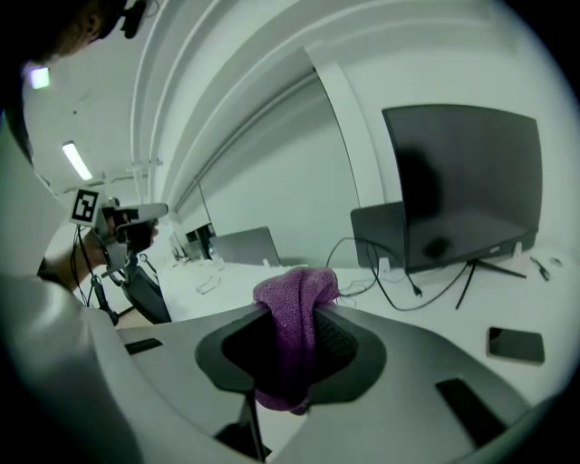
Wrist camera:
Which is the more distant of the spot at (252, 237) and the spot at (371, 227)? Answer in a sentence.
Answer:
For the spot at (252, 237) versus the spot at (371, 227), the deeper object is the spot at (252, 237).
distance camera the spot at (409, 220)
Answer in a sentence.
Answer:
Along the camera's viewing axis, the spot at (409, 220) is 23.7cm out.
Less than 60cm between the lens and the spot at (205, 122)? (Y/N)
Answer:
N
The spot at (265, 240) and the spot at (413, 241): which one is nearer to the camera? Answer in a sentence.
Answer:
Of the two, the spot at (265, 240) and the spot at (413, 241), the one nearest the camera is the spot at (413, 241).
distance camera the spot at (228, 185)
Answer in a sentence.
Answer:
In camera coordinates, the spot at (228, 185) has a depth of 120.0cm.
Judging from the image, how far is the spot at (265, 240) from the spot at (228, 185)? Answer in a sentence.
Answer:
distance from the spot at (265, 240) to the spot at (228, 185) is roughly 80.7cm
